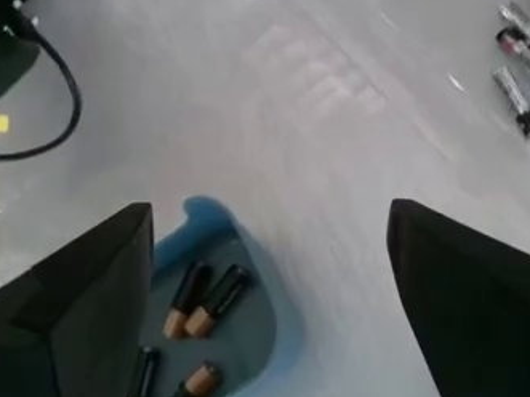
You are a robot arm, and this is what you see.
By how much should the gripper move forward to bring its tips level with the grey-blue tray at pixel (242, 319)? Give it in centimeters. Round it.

16

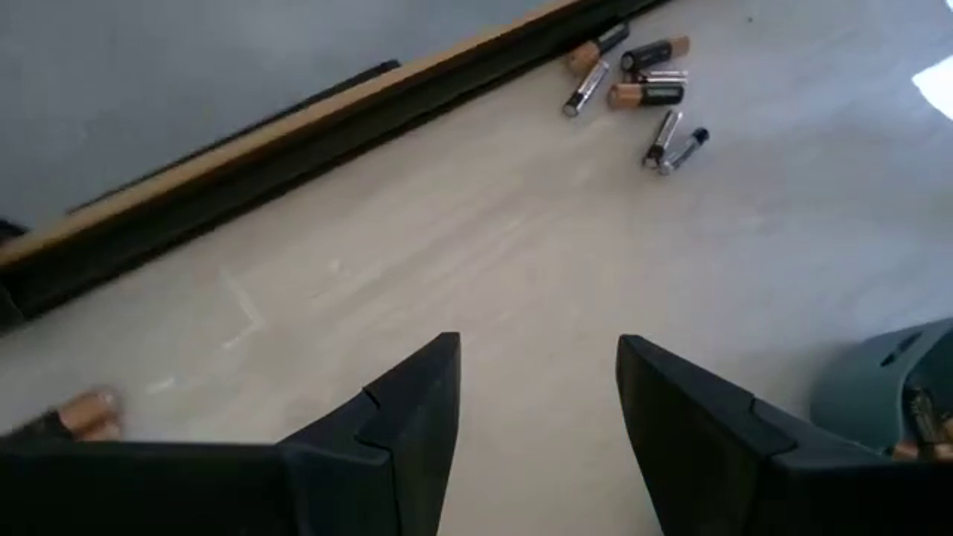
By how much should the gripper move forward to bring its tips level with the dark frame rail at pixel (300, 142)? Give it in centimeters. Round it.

16

